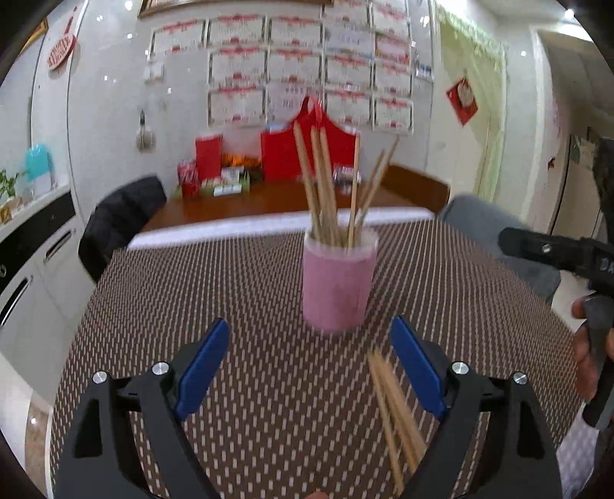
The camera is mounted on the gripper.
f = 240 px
Between the pink cup at pixel [338, 284] and the woven brown placemat at pixel [250, 299], which is at greater depth?
The woven brown placemat
Do you think the dark chair at pixel [123, 219] or pixel [455, 324] is closer to the camera?
Pixel [455, 324]
How far off is pixel [147, 144] from whoever took this picture? (Unit: inches) Round it. Spell it out.
Thirty-two inches
